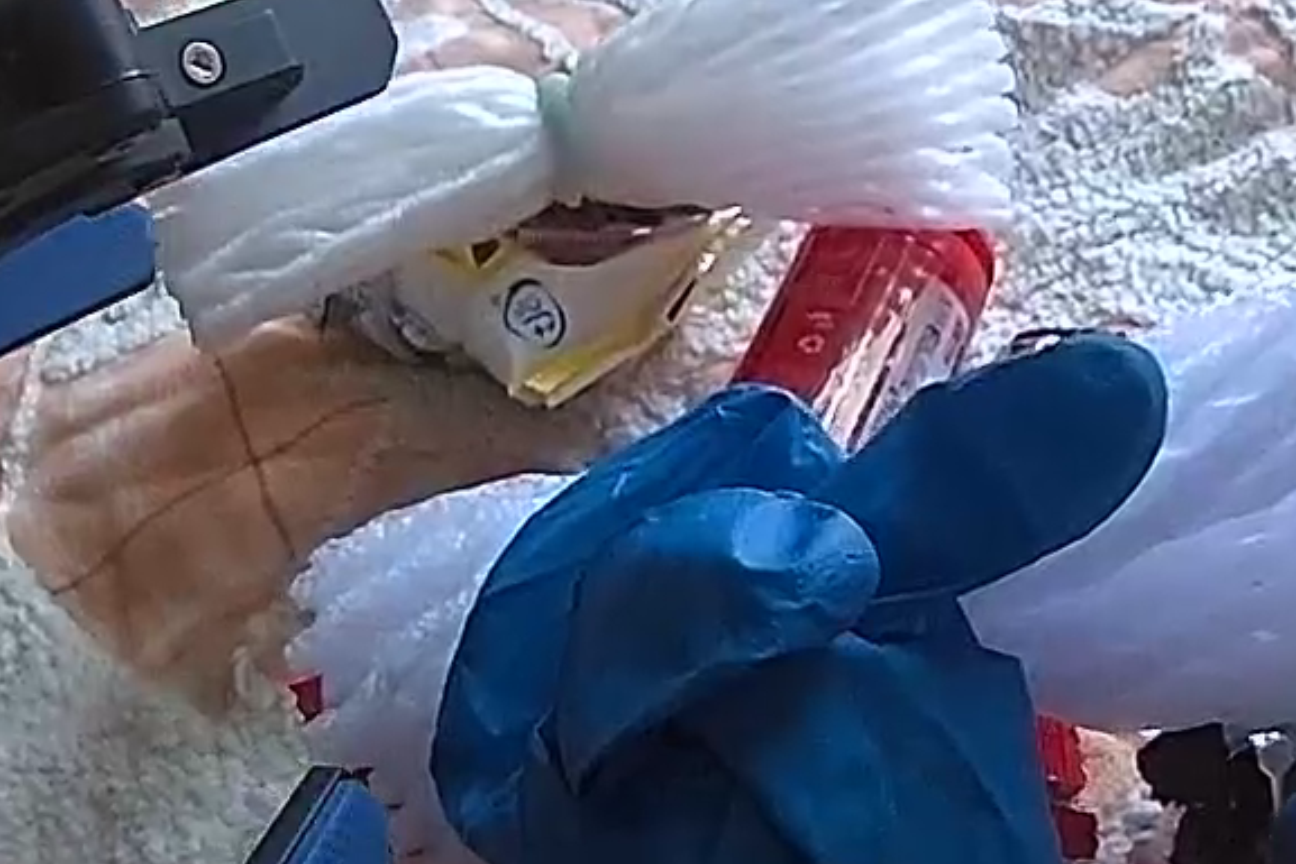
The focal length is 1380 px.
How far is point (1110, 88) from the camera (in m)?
0.296
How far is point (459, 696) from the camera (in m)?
0.139
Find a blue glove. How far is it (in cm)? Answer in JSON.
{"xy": [744, 755], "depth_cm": 11.7}
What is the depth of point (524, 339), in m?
0.220
